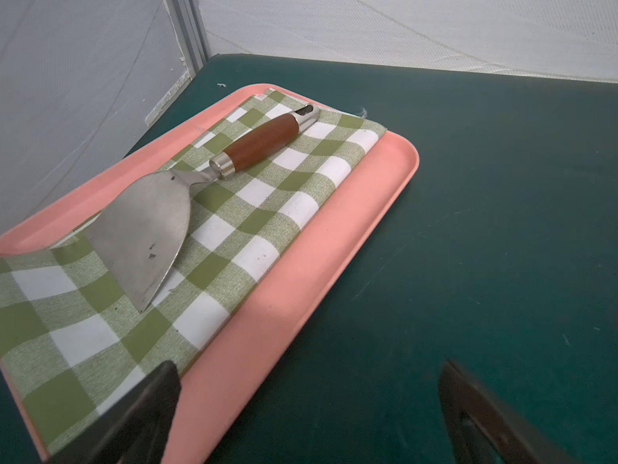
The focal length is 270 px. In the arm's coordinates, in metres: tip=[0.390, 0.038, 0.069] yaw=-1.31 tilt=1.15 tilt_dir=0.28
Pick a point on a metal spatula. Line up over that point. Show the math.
Metal spatula: at (148, 229)
Spot straight below the gripper: (311, 406)
Offset right in the image ≈ -0.107 m
Offset up in the image ≈ 0.092 m
Image right, in the arm's axes = (cos(yaw), sin(yaw)) = (cos(-1.31), sin(-1.31)) = (0.258, -0.966)
Image up, in the arm's axes = (-sin(yaw), cos(yaw)) = (0.966, 0.258)
Move = offset right * image right + offset up * image up = -0.107 * (0.258, -0.966) + 0.092 * (0.966, 0.258) = (0.061, 0.127) m
New position = tip + move = (0.390, 0.038) + (0.061, 0.127) = (0.451, 0.165) m
Distance to move = sqrt(0.061^2 + 0.127^2) = 0.141 m
Already lined up (within 0.02 m)? 0.141 >= 0.02, so no
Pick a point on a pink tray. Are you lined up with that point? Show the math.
Pink tray: at (383, 185)
Spot straight below the gripper: (311, 406)
Offset right in the image ≈ 0.061 m
Offset up in the image ≈ 0.144 m
Image right, in the arm's axes = (cos(yaw), sin(yaw)) = (cos(-1.31), sin(-1.31)) = (0.258, -0.966)
Image up, in the arm's axes = (-sin(yaw), cos(yaw)) = (0.966, 0.258)
Move = offset right * image right + offset up * image up = 0.061 * (0.258, -0.966) + 0.144 * (0.966, 0.258) = (0.155, -0.022) m
New position = tip + move = (0.390, 0.038) + (0.155, -0.022) = (0.545, 0.016) m
Distance to move = sqrt(0.155^2 + (-0.022)^2) = 0.157 m
Lined up (within 0.02 m)? 0.157 >= 0.02, so no
